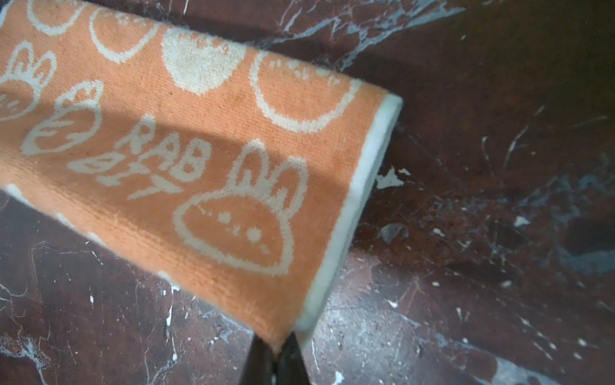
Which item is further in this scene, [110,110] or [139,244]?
[110,110]

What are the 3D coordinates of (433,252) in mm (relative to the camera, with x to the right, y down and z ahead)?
(55, 24, 138)

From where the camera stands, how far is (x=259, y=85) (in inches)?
5.02

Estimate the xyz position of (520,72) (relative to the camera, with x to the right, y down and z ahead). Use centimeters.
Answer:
(8.3, -4.5, 12.2)

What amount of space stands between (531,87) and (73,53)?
0.23 metres

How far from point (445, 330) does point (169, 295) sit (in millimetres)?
156

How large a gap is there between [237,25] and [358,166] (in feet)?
0.33

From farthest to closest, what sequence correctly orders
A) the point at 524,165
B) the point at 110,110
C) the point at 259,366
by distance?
the point at 110,110 > the point at 524,165 > the point at 259,366

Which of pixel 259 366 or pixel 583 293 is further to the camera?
pixel 583 293

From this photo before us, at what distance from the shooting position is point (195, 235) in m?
0.10

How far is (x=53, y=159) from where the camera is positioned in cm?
12.5

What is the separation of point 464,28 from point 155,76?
0.15m

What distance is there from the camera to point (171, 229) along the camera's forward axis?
0.10 m

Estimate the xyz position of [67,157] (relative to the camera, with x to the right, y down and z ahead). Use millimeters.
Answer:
(-120, -16, 127)

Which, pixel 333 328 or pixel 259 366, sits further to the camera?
pixel 333 328

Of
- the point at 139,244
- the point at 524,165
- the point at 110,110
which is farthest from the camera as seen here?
the point at 110,110

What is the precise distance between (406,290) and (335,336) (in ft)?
0.14

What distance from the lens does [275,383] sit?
0.240 feet

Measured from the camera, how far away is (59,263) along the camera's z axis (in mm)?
208

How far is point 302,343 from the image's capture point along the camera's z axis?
0.09 m

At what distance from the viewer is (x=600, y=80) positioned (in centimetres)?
11.7

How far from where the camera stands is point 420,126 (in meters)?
0.13

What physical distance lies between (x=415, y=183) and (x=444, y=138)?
0.070 ft
